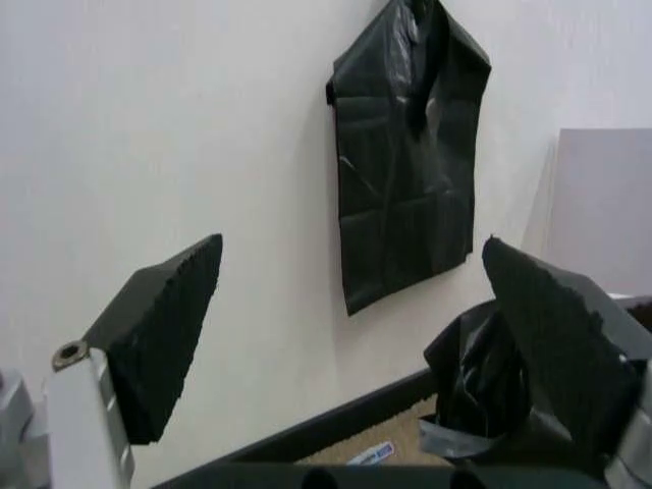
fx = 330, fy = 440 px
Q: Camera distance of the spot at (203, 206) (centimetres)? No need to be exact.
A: That's 44 centimetres.
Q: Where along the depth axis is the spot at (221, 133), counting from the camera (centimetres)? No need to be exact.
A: 43 centimetres, roughly.
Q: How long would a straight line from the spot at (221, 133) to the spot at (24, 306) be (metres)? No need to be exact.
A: Around 0.27 metres, point to point.
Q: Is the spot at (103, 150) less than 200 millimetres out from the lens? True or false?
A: false
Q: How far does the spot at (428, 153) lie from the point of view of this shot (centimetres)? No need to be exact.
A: Looks like 55 centimetres.
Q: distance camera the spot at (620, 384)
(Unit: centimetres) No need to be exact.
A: I'd say 7 centimetres.
